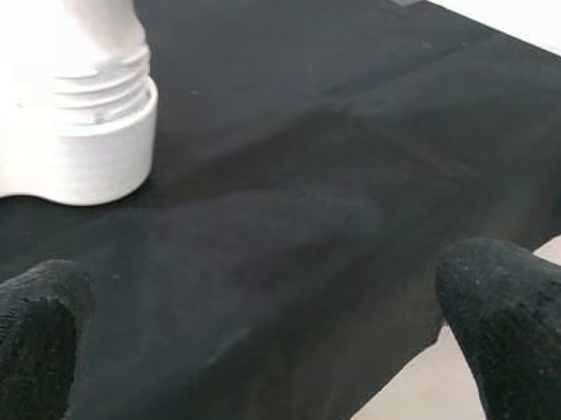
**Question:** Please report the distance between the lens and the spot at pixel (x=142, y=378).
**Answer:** About 7.8 inches from the camera.

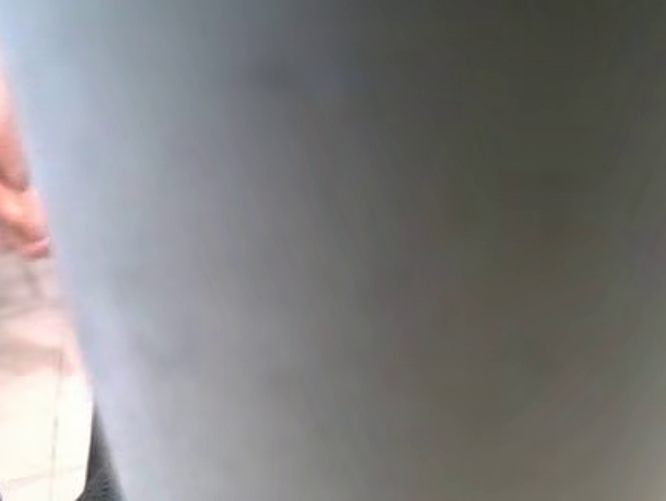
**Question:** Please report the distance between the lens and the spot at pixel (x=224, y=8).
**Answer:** About 1.6 inches from the camera.

